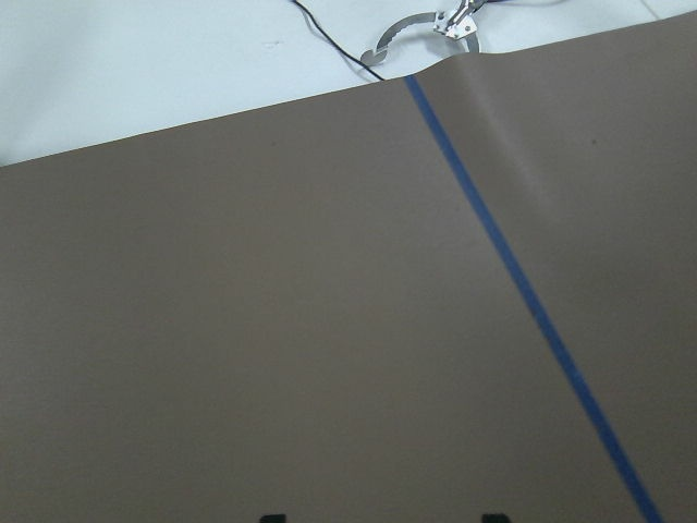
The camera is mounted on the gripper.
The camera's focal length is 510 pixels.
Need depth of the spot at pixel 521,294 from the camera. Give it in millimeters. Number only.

357

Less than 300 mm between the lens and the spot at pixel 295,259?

no

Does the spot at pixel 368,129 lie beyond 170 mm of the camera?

yes

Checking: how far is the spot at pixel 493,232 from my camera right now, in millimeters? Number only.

379

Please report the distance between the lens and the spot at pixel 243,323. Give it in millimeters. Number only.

337

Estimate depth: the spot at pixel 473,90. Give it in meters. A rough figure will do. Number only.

0.44

